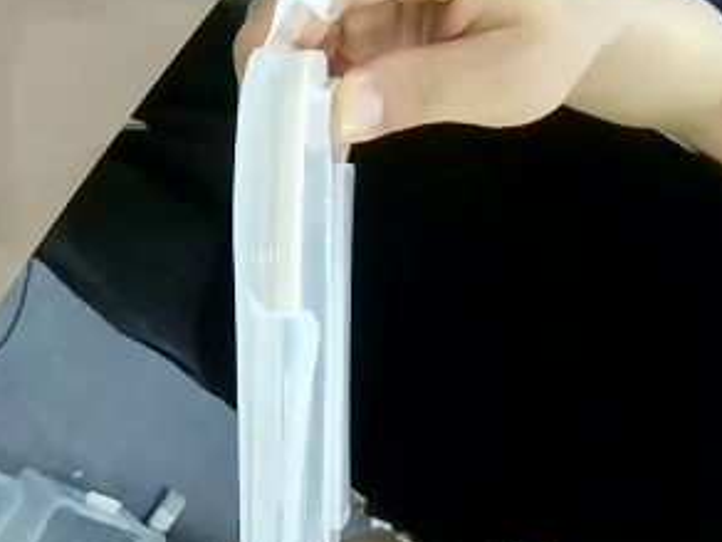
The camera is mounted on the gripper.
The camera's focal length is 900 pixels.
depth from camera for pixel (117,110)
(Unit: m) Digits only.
0.611
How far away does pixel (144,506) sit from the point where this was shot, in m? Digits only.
2.038
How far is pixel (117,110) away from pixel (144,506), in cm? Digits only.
161.3
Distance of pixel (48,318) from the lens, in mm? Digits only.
1698
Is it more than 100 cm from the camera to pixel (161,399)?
yes
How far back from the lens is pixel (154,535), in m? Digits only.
1.986
